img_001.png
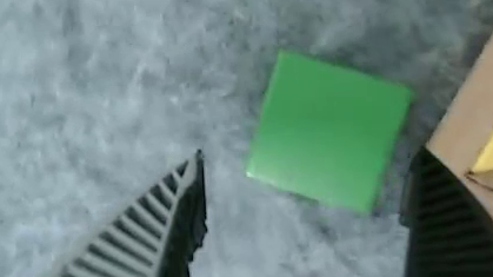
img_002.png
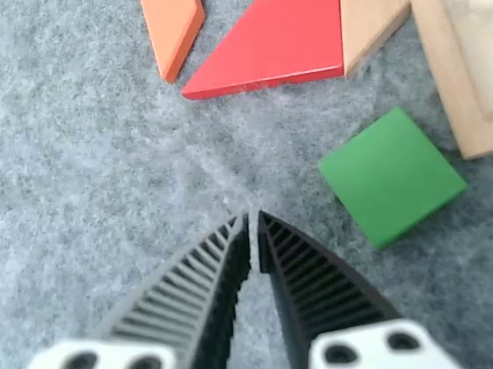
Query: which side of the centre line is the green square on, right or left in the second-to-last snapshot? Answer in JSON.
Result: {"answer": "right"}
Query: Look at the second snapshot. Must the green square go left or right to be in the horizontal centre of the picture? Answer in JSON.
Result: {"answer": "left"}
